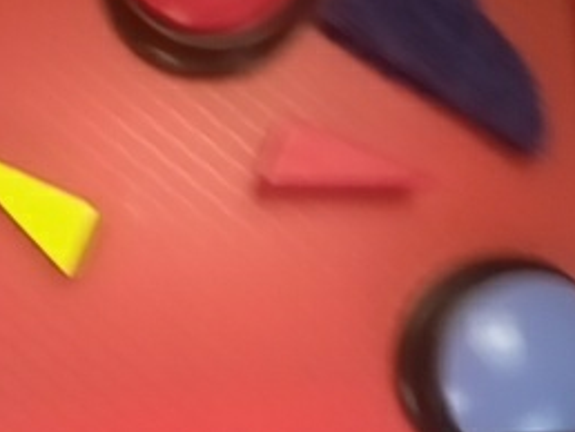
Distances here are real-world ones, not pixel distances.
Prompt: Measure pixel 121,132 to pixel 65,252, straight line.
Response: 2.5 inches

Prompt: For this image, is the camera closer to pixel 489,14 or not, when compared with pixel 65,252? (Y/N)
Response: N

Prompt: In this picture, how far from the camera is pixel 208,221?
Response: 11.7 inches

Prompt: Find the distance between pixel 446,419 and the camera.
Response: 11.1 inches

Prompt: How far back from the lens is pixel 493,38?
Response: 12.4 inches

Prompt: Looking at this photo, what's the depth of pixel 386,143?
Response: 12.3 inches

